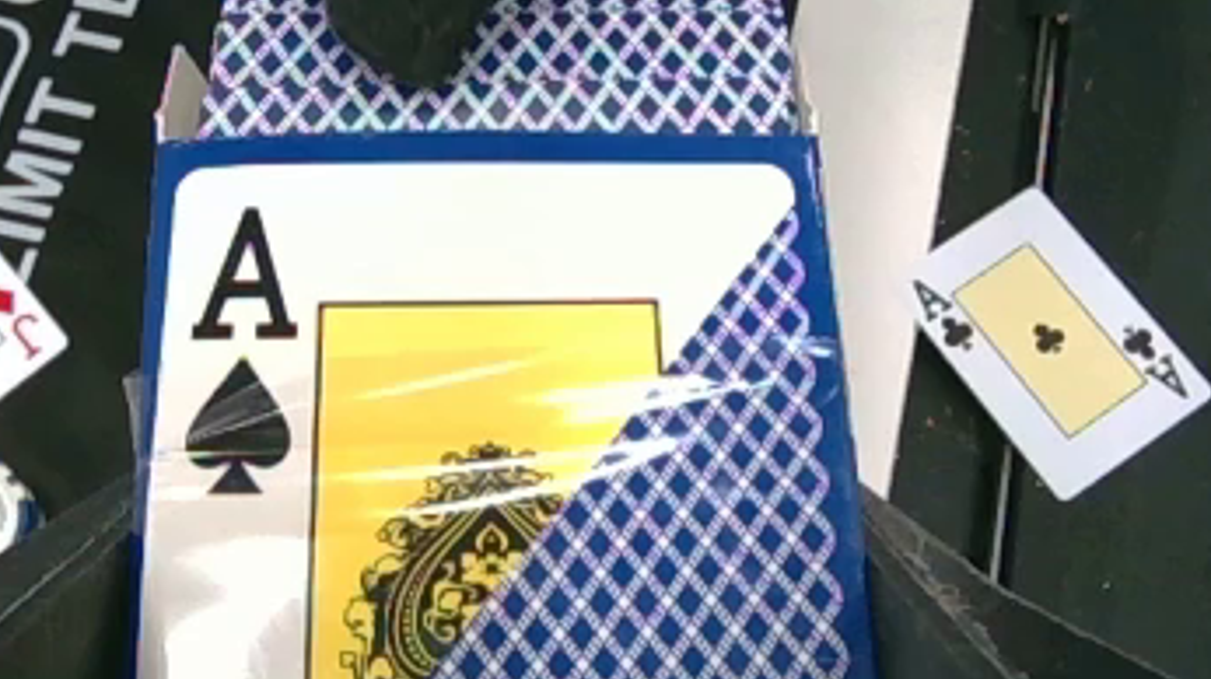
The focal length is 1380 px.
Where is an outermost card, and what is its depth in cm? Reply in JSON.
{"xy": [1020, 299], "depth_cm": 43.9}
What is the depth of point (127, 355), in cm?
43.5
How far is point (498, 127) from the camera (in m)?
0.138
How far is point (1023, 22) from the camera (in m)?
0.474
